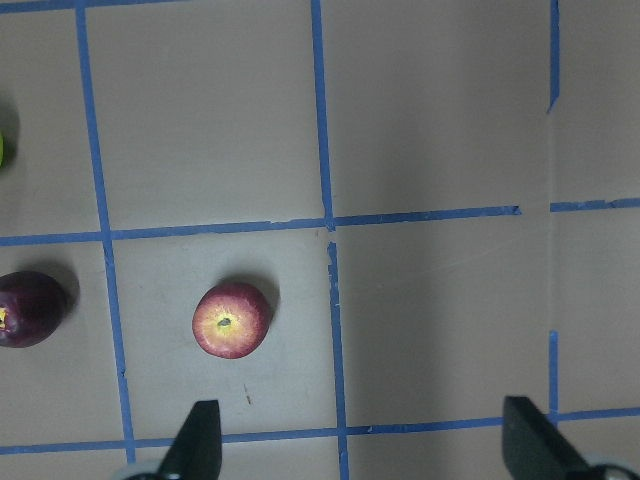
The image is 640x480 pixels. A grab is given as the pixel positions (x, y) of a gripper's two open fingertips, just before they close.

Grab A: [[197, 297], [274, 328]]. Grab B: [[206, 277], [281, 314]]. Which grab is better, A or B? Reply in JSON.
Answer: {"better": "A", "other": "slips"}

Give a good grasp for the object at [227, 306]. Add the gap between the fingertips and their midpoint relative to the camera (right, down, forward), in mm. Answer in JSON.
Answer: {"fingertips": [[196, 293], [271, 340]], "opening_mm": 90, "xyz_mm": [-91, 77, 477]}

